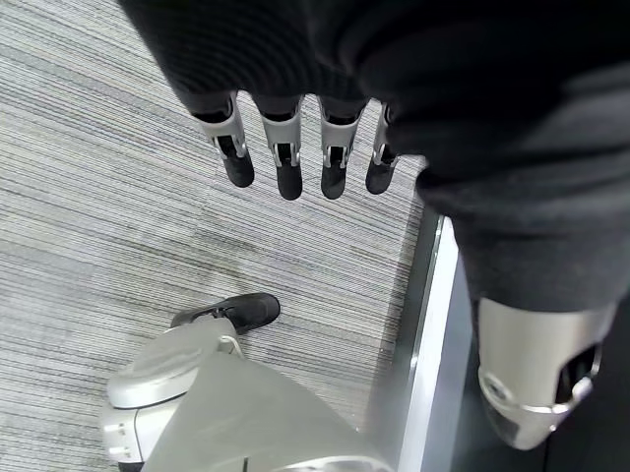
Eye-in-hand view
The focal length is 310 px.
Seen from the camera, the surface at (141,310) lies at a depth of 51.3cm.
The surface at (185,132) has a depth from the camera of 54.8cm.
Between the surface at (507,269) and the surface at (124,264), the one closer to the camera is the surface at (507,269).
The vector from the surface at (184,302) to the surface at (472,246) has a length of 54.7cm.
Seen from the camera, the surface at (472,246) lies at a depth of 6.4cm.
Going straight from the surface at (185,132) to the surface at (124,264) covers 25.0cm.
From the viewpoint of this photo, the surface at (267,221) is 58.3cm away.
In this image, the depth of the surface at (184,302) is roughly 53.3cm.
